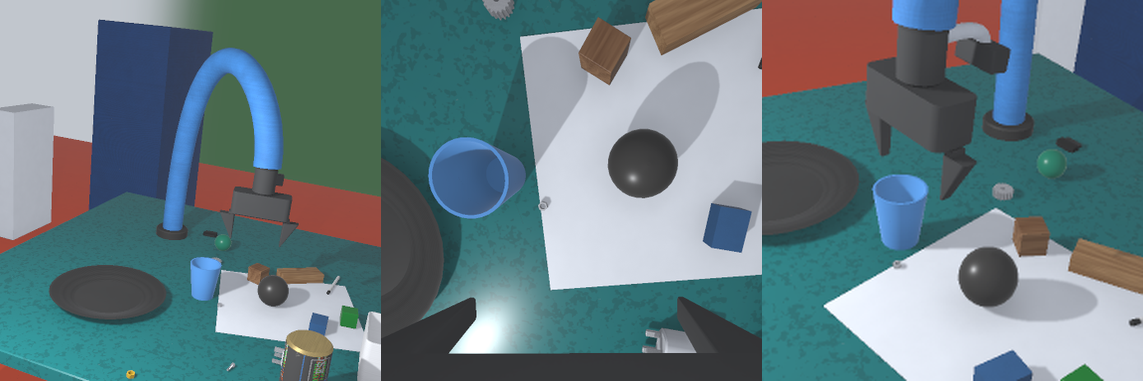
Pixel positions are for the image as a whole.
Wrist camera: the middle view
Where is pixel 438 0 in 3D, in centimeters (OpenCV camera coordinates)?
(-14.2, -20.5, 26.9)

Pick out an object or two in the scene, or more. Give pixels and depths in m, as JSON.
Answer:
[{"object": "block", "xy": [727, 227], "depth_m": 0.233}, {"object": "gear", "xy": [499, 5], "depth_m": 0.250}, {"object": "nut", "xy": [541, 207], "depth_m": 0.276}, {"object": "cube", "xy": [604, 51], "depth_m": 0.217}, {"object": "ball", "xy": [643, 163], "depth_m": 0.194}, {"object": "cup", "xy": [474, 177], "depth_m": 0.261}]

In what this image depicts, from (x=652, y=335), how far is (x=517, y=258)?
18.9cm

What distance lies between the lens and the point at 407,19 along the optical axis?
276mm

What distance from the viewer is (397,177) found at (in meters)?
0.279

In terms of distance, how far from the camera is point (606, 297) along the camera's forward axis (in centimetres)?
28.3

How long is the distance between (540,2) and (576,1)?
39 mm

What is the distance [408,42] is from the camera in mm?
279

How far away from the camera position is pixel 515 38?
0.263 m

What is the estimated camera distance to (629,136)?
8.22 inches

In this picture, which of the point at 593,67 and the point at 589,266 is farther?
the point at 589,266

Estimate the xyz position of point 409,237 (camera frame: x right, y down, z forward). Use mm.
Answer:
(-192, 57, 300)

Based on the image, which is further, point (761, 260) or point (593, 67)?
point (761, 260)

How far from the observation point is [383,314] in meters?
0.309

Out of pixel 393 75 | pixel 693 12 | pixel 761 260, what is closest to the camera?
pixel 693 12

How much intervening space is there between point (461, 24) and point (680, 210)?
319 mm

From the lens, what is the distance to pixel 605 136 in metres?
0.261

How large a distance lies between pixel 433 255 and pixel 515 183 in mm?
146
